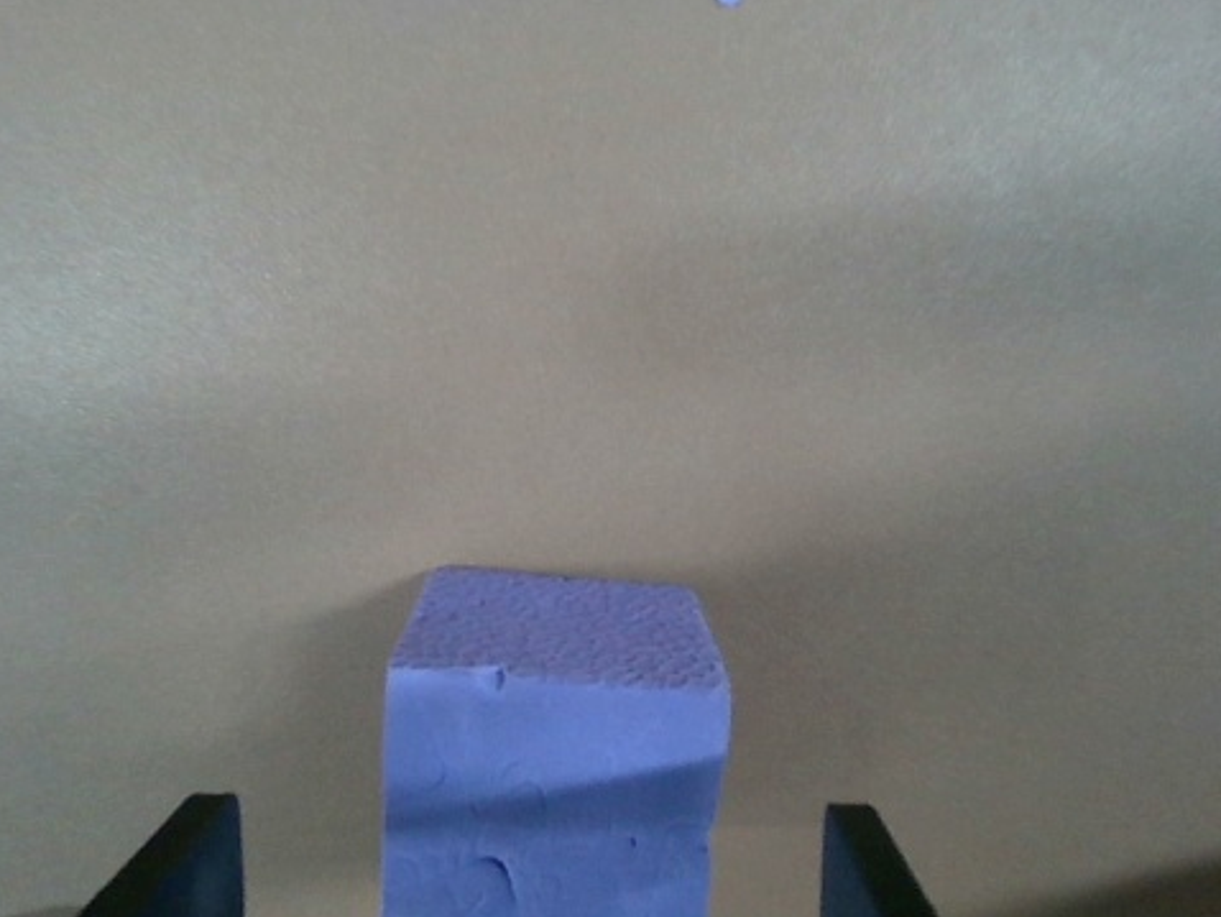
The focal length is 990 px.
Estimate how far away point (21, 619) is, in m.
0.223
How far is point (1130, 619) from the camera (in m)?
0.228
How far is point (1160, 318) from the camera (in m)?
0.215
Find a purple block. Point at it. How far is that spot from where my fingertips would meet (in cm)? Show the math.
Where the fingertips would meet: pixel (533, 855), depth ≈ 16.4 cm
Purple block: pixel (555, 731), depth ≈ 17.0 cm
Ahead = object depth - fingertip depth = 17.0 - 16.4 = 0.6 cm
Right of the fingertips ≈ 0.3 cm
Down from the fingertips ≈ -1.9 cm
Total distance = √(ahead² + right² + down²) = √(0.6² + 0.3² + (-1.9)²) = 2.0 cm
